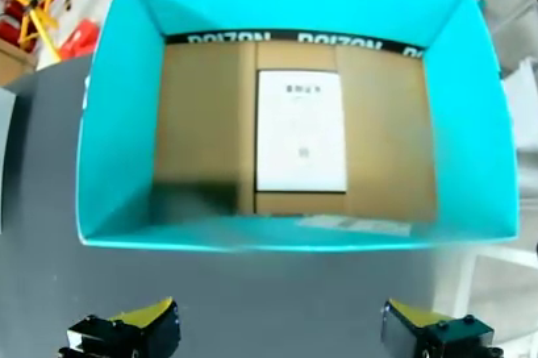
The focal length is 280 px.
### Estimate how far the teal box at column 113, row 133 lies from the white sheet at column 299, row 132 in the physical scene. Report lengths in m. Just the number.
0.221

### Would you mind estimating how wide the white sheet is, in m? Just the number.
0.111

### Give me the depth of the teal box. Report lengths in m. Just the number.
0.240

